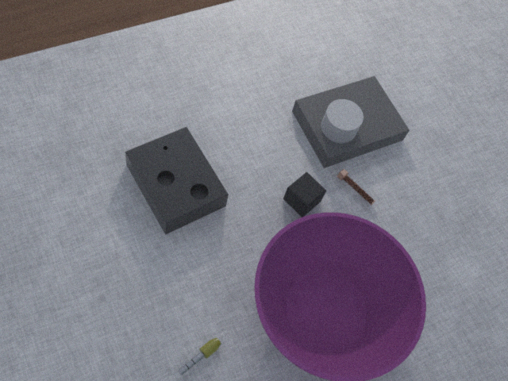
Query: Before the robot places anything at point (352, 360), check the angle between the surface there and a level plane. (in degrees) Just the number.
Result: 50
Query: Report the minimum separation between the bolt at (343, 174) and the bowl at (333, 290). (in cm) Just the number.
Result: 7.1
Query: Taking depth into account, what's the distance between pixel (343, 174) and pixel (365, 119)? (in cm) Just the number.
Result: 8.0
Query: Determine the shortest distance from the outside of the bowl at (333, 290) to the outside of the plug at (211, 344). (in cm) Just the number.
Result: 5.2
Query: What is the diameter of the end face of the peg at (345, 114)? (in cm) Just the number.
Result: 4.4
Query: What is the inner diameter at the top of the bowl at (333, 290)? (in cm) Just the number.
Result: 16.4
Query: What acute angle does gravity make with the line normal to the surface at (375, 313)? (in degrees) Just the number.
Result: 46
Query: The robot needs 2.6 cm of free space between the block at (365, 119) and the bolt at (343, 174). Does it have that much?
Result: No
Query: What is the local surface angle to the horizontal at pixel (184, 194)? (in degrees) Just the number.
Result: 0
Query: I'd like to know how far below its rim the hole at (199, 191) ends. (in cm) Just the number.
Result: 1.1
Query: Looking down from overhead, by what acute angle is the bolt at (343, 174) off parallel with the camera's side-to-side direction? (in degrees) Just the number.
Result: 46
